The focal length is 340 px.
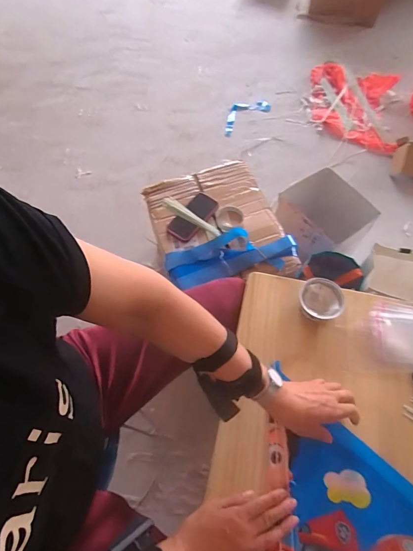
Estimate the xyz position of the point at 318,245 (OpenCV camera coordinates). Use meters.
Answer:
(0.374, -0.096, 1.144)

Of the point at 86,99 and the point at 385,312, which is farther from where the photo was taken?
the point at 86,99

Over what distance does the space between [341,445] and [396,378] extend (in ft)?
0.537

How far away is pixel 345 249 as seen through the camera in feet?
3.701

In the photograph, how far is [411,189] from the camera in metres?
1.490

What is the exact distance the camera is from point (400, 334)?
2.094 feet

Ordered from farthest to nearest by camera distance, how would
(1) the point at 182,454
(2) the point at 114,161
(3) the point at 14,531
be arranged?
(2) the point at 114,161 > (1) the point at 182,454 > (3) the point at 14,531

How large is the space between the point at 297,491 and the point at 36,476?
1.299 ft

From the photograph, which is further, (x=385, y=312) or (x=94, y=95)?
(x=94, y=95)

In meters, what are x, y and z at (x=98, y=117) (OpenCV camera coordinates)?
(-0.548, -0.795, 1.804)

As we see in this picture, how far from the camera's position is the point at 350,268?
3.482ft

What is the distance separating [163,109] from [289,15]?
4.009ft

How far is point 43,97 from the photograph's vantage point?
193.1 centimetres

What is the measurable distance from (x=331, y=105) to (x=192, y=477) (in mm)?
1814

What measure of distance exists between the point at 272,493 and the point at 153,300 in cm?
36.2

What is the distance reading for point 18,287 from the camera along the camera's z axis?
0.266 metres

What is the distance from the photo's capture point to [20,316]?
271 millimetres

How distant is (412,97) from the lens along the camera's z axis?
178.0 cm

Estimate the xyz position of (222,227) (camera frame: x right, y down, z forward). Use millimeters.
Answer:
(49, -140, 1028)

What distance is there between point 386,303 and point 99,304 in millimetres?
555

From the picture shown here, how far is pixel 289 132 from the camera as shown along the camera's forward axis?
1725 mm

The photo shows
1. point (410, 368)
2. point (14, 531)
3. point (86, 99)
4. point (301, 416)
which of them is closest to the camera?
point (14, 531)

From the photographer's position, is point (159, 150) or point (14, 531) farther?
point (159, 150)
